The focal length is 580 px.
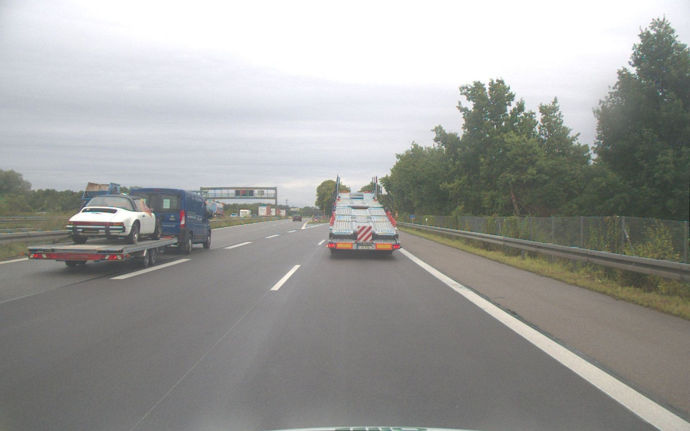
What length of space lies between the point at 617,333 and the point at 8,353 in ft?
24.0

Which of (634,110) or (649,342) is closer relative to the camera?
(649,342)

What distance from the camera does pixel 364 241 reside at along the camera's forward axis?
19756 mm

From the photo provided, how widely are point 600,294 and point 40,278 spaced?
11.7 m

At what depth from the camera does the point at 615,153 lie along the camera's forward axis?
31528mm

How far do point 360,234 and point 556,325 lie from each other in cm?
1144

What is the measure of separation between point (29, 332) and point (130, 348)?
1.77 m

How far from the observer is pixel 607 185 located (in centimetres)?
3014

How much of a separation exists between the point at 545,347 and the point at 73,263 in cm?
1005

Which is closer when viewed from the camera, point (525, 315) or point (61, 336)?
point (61, 336)

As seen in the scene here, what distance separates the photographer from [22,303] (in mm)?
9271

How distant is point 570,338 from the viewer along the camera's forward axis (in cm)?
729

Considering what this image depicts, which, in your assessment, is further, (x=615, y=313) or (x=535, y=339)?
(x=615, y=313)

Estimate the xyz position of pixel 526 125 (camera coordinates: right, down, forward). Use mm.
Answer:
(12348, -5787, 40756)

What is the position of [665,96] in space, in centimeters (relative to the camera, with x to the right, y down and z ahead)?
(1721, -604, 3168)

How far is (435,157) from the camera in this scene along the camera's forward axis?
77.1 metres

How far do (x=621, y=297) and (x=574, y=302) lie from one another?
124cm

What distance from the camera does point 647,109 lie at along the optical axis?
3067 cm

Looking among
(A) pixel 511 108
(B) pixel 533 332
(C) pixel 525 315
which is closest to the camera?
(B) pixel 533 332

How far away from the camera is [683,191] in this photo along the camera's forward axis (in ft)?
92.4

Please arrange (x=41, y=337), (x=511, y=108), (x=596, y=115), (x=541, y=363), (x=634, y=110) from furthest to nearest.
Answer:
(x=511, y=108) → (x=596, y=115) → (x=634, y=110) → (x=41, y=337) → (x=541, y=363)

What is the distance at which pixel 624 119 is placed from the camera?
102 ft

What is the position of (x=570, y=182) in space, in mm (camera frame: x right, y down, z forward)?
(14582, -1877, 38477)
